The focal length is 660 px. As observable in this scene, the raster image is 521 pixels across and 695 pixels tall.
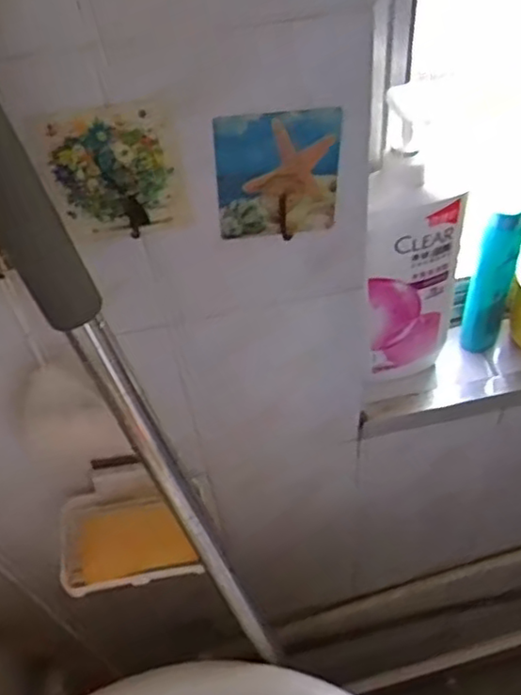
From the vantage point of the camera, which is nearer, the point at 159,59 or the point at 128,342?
the point at 159,59

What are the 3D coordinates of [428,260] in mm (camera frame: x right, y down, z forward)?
(144, -74, 555)

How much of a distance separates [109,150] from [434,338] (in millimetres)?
366

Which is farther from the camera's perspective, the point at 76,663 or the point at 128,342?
the point at 76,663

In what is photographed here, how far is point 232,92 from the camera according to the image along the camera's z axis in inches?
14.49

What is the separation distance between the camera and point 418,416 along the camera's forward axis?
66.3 cm

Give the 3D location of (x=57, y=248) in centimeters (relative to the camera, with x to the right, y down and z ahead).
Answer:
(-10.9, -5.3, 36.1)

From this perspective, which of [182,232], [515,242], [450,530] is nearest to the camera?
[182,232]

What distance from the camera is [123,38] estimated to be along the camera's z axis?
1.113 feet

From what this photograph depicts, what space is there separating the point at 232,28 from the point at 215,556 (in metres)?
0.39

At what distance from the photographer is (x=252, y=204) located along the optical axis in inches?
16.73

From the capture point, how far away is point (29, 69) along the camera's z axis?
0.34 metres

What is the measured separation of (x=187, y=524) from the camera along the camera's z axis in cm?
51.0

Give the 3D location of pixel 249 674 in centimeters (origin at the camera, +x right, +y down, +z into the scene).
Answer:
(-1.0, 31.7, 63.6)

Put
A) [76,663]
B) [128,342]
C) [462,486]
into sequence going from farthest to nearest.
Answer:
[462,486]
[76,663]
[128,342]

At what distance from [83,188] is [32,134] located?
4.1 cm

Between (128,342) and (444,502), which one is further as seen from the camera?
(444,502)

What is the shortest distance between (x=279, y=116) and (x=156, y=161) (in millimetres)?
77

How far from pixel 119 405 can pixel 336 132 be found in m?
0.22

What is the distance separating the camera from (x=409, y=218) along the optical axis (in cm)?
52.2

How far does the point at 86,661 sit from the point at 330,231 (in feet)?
2.11

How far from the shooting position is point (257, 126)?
1.275 ft

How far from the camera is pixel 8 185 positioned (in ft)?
1.09
